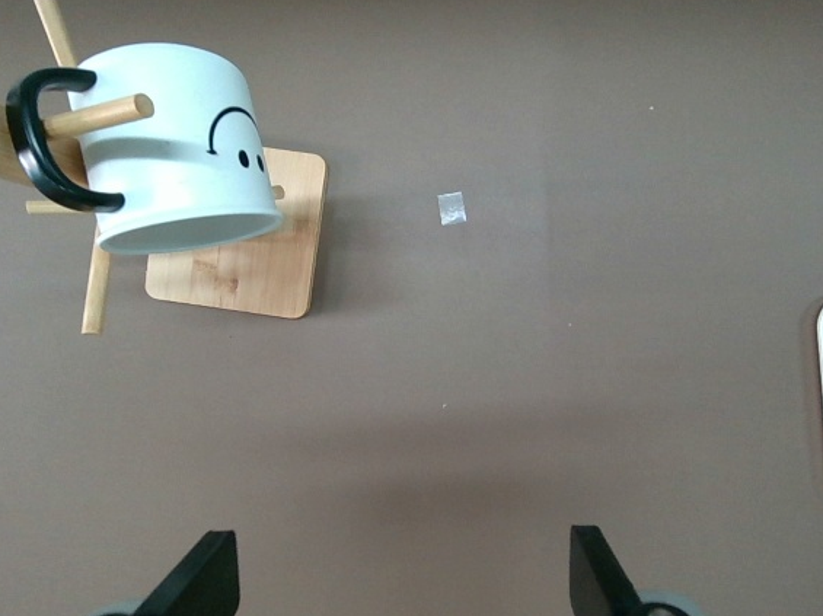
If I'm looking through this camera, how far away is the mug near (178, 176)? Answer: 25.4 cm
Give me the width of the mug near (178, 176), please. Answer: 10.1 cm
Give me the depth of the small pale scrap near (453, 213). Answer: 54.7 cm
